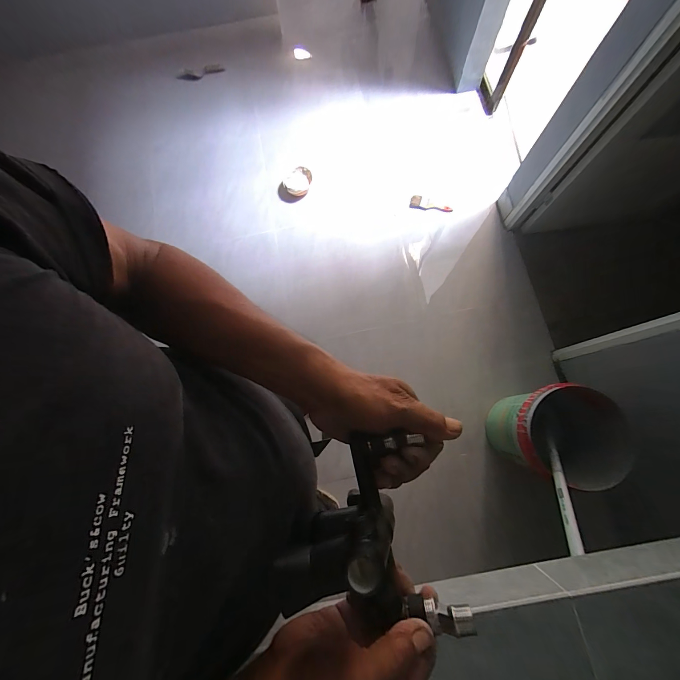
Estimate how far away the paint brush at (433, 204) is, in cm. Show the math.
Edge pixels: (409, 202), (452, 208)
Real span parallel to the image plane ≈ 21.6 cm
Span in the image = √((452 − 409)² + (208 − 202)²) = 43 px
Focal length ≈ 310 px
Depth = focal length × real span / span in the image = 310 × 21.6 / 43 = 155.7 cm
